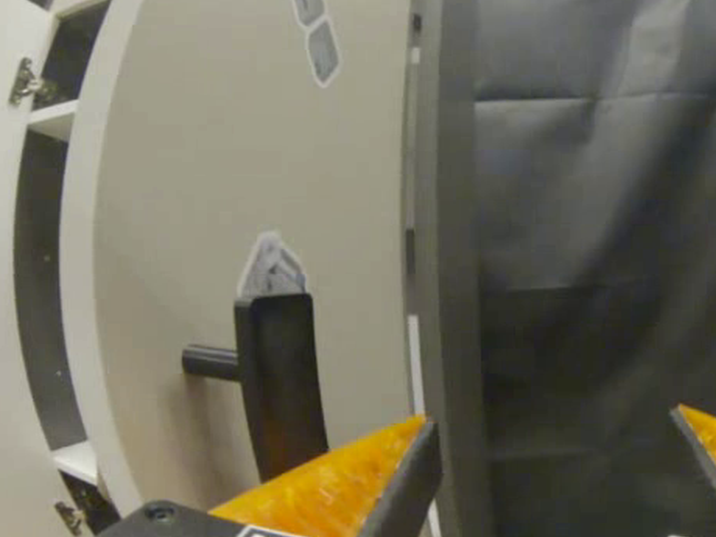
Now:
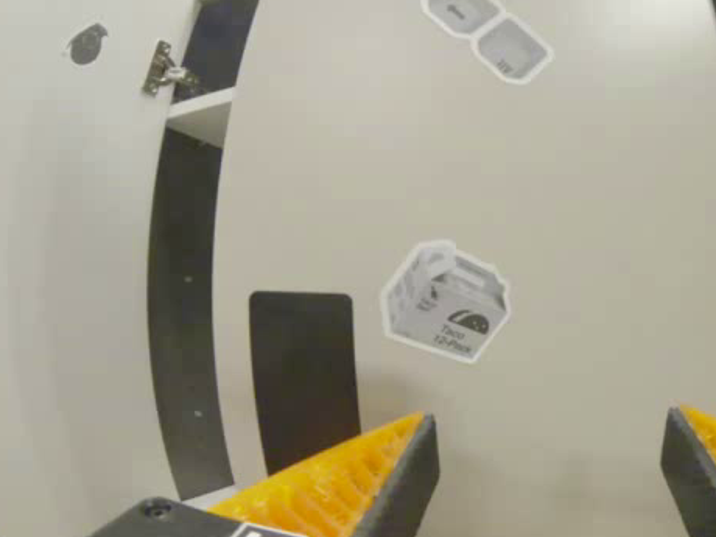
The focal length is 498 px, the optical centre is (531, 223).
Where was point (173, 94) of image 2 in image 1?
[33, 103]
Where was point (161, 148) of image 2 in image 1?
[22, 150]
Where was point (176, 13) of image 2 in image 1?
[39, 30]
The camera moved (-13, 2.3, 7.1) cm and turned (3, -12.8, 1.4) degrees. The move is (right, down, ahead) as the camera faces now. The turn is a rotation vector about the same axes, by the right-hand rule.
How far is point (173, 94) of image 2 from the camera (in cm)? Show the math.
In image 1: (33, 103)
Lens distortion: too large to triangulate
Depth ~ 37.8 cm
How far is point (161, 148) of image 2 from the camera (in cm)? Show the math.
In image 1: (22, 150)
Lens distortion: too large to triangulate
Depth ~ 37.5 cm
